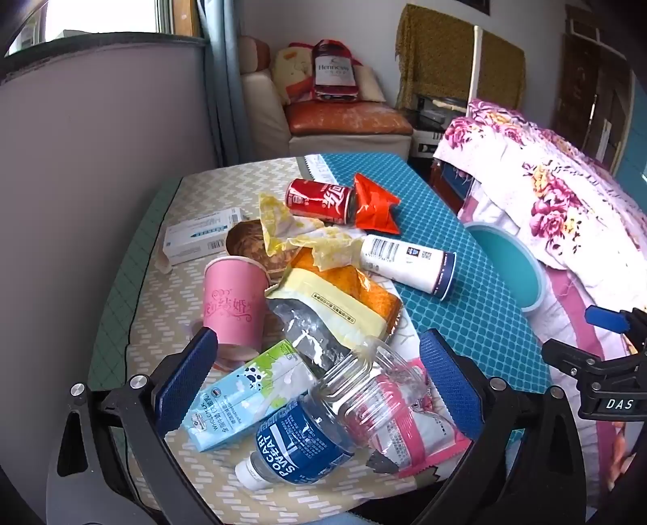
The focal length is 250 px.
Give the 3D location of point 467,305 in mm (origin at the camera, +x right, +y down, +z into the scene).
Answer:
(190, 53, 269)

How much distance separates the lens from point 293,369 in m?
0.19

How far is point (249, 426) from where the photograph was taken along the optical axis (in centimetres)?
16.2

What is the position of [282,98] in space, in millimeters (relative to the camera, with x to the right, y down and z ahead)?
(-194, -944, 1188)

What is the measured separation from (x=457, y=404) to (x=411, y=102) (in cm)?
197.3

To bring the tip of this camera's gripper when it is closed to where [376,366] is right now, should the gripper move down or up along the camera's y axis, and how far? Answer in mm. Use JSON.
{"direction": "down", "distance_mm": 33}

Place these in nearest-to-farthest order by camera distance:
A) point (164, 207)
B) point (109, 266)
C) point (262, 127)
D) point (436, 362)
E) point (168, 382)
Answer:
point (168, 382)
point (436, 362)
point (109, 266)
point (164, 207)
point (262, 127)

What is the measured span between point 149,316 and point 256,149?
1039 millimetres

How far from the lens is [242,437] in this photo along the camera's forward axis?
0.560ft

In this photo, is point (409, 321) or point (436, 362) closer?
point (436, 362)

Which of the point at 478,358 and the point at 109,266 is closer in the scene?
the point at 478,358

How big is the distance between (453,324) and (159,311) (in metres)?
0.36

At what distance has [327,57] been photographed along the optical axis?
3.647 feet

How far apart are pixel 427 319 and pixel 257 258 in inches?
8.85

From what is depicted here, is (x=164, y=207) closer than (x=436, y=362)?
No

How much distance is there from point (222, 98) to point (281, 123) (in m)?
0.31

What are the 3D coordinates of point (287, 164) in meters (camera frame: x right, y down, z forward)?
(-0.066, -0.221, 0.522)

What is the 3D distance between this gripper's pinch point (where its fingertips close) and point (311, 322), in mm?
87

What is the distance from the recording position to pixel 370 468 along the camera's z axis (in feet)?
0.52

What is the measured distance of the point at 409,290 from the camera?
0.29 m

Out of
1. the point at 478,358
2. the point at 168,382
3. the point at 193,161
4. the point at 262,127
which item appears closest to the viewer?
the point at 168,382

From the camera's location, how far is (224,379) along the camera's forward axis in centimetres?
18.5

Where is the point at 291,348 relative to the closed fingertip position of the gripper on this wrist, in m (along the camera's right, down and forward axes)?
(-0.022, 0.039, 0.073)

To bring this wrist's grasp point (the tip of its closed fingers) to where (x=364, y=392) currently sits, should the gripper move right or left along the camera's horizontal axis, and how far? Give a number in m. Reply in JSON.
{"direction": "right", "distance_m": 0.031}

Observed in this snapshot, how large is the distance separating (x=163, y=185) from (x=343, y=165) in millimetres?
438

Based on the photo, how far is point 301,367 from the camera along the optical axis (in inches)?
7.58

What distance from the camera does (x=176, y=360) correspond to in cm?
7.6
